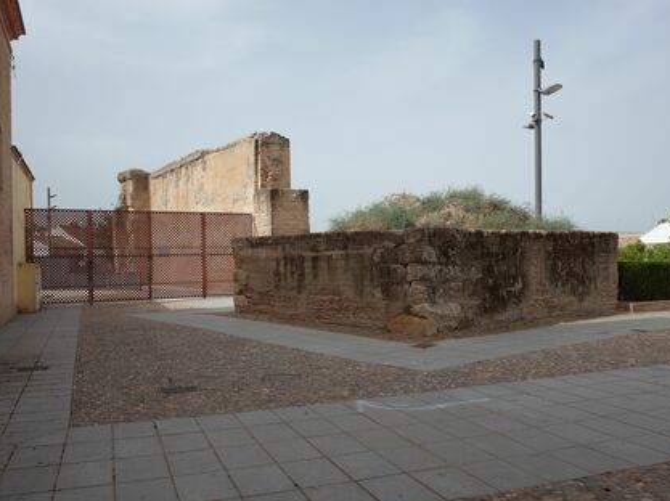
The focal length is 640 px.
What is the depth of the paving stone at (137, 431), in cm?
490.6
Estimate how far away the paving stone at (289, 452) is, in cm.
441.0
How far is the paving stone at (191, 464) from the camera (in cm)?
414.5
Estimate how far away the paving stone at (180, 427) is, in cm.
499.2
